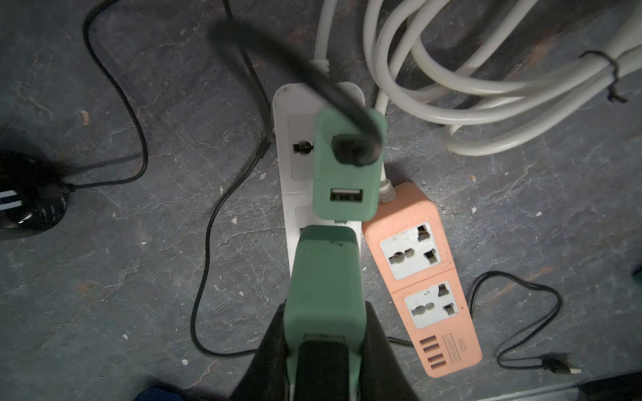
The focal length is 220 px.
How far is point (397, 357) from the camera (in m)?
0.227
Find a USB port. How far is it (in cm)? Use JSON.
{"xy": [351, 195], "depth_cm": 8.7}
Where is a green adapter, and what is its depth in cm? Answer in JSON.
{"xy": [324, 313], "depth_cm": 7.9}
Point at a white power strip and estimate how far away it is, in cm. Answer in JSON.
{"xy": [297, 103], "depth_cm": 11.7}
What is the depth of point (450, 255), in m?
0.151
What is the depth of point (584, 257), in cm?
19.2
